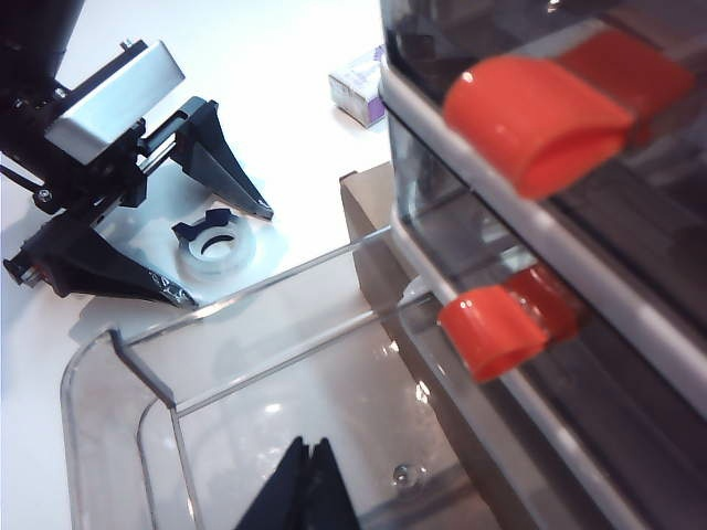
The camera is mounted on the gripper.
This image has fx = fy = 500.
the depth at the tape at (215, 250)? Round it.
~0.35m
what is distance of pixel (4, 296) to the camera
Round it.
~0.34m
I'd like to know which is nearer the camera: pixel (636, 393) or pixel (177, 107).
pixel (636, 393)
Between pixel (587, 443) and pixel (144, 441), how much farther out is the latter? Round it.
~0.17m
